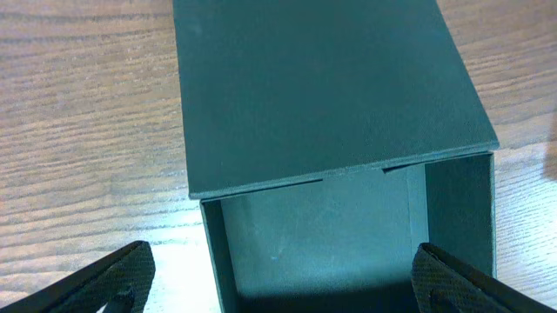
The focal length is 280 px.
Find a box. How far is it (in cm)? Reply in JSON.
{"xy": [341, 139], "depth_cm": 17.8}
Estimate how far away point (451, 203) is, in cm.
23.3
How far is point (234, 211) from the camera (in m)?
0.254
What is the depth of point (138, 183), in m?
0.242
